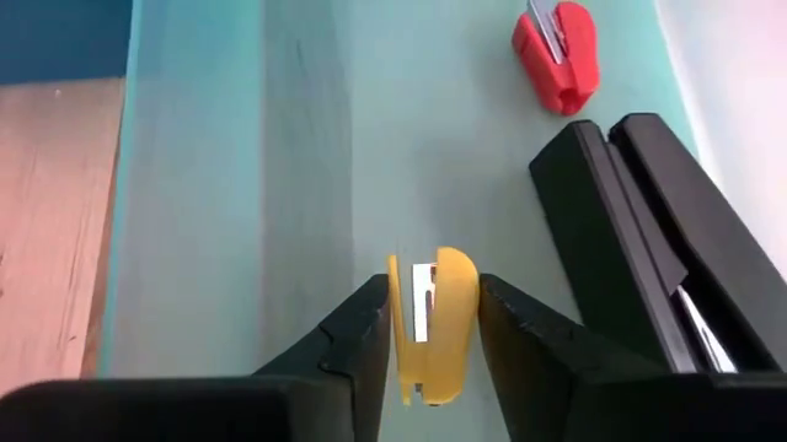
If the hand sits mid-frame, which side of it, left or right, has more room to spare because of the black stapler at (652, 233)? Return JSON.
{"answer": "left"}
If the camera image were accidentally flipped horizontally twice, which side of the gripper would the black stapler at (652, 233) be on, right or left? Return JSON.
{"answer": "right"}
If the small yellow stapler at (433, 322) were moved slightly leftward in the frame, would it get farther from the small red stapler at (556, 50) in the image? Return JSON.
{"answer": "yes"}
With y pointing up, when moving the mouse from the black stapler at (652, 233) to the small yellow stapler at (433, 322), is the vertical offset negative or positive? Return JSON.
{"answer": "negative"}
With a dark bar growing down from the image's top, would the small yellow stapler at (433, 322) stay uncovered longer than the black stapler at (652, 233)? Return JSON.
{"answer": "yes"}
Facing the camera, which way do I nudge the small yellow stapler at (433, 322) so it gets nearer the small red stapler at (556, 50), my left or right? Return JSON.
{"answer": "left"}
